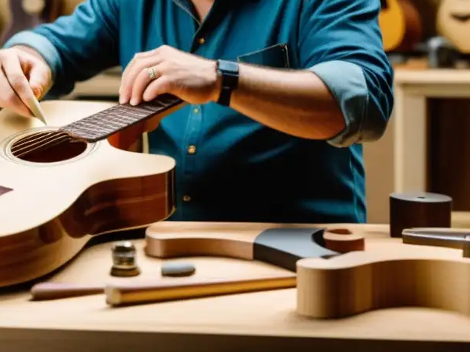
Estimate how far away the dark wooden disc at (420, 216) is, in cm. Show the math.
Opposite edges: (389, 214), (451, 214)
Physical span ≈ 8.9 cm
Span in pixels = 451 - 389 = 62 px
Focal length ≈ 860 px
Depth = focal length · physical span / span in pixels = 860 · 8.9 / 62 = 123.5 cm
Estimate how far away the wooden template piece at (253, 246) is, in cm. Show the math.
Opposite edges: (145, 243), (363, 249)
Physical span ≈ 29.7 cm
Span in pixels = √((363 - 145)² + (249 - 243)²) = 218 px
Depth = focal length · physical span / span in pixels = 860 · 29.7 / 218 = 117.2 cm
